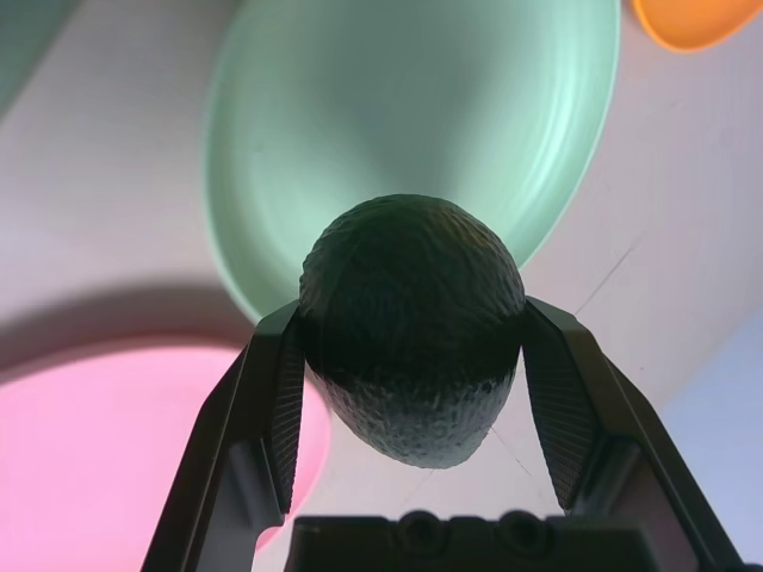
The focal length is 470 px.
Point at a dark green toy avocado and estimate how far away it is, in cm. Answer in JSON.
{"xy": [411, 291], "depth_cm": 9.5}
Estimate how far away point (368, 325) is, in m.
0.097
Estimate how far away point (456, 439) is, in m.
0.105
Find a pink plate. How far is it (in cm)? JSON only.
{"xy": [97, 426], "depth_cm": 18.5}
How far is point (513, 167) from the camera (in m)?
0.232
